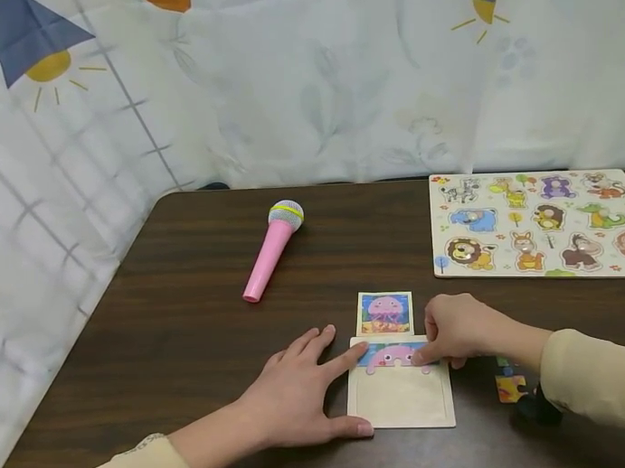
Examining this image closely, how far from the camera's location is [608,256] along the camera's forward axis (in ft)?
1.65

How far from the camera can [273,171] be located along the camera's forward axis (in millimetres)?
711

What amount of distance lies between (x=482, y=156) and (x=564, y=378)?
0.44 meters

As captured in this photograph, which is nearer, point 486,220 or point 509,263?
point 509,263

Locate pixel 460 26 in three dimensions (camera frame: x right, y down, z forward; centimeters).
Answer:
(18.4, -28.8, 50.6)

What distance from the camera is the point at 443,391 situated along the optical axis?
432 millimetres

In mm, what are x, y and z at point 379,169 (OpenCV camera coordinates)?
(111, -118, 680)

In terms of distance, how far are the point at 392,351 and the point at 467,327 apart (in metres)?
0.12

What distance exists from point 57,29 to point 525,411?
0.70m

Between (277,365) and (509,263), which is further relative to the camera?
(509,263)

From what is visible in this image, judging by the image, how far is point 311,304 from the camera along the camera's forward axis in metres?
0.54

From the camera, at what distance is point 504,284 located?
0.51 meters

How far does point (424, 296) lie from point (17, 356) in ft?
1.50

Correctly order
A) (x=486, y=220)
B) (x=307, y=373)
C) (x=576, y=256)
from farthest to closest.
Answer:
(x=486, y=220) → (x=576, y=256) → (x=307, y=373)

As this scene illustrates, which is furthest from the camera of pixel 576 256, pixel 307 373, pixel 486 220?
pixel 486 220

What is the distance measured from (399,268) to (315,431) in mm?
259

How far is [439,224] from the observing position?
0.60m

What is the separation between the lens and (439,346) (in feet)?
1.36

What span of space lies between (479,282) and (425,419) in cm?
20.1

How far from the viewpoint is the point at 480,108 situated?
0.60 metres

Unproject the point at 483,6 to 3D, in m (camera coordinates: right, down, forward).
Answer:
(0.199, -0.294, 0.469)

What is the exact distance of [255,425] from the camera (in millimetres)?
350

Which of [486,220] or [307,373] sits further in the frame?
[486,220]
